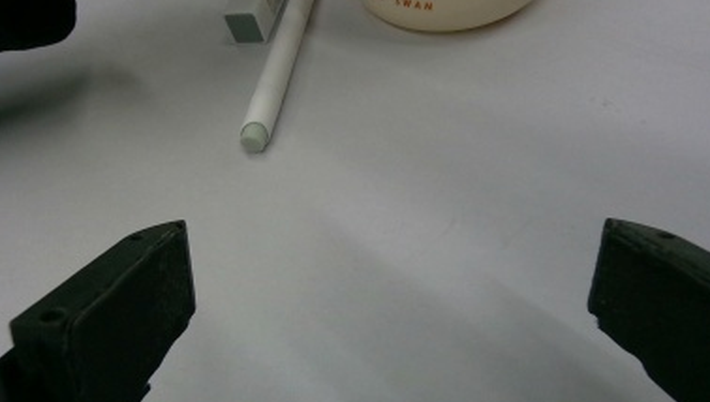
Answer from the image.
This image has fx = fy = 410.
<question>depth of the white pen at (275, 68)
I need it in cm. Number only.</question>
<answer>19</answer>
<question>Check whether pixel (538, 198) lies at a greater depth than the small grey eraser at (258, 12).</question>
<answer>No.</answer>
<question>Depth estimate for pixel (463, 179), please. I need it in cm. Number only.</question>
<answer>15</answer>
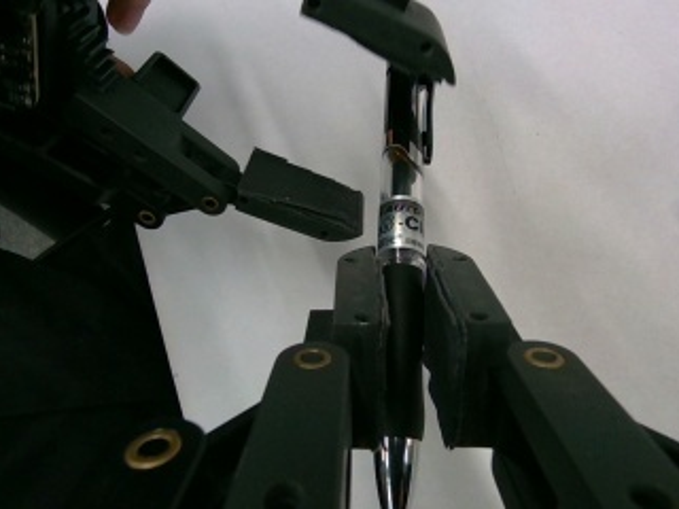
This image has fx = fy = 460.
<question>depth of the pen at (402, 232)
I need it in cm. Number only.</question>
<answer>10</answer>
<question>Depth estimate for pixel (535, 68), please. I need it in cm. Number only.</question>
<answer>20</answer>
